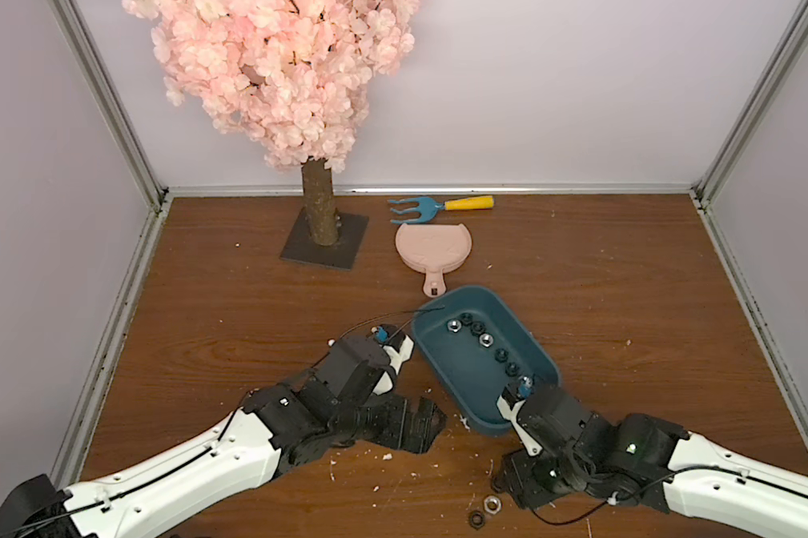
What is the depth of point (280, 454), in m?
0.557
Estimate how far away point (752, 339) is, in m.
1.007
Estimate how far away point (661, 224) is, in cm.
118.9
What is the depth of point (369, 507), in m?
0.834
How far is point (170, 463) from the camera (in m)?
0.500
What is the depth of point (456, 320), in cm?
101.6
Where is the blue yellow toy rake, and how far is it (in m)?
(424, 210), 1.192 m
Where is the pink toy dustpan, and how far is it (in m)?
(433, 250), 1.133 m
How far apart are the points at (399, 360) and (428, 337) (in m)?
0.267
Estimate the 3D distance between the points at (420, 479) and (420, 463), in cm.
2.4
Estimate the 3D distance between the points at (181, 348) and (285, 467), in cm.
50.0
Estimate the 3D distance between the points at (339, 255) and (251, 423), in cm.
58.7
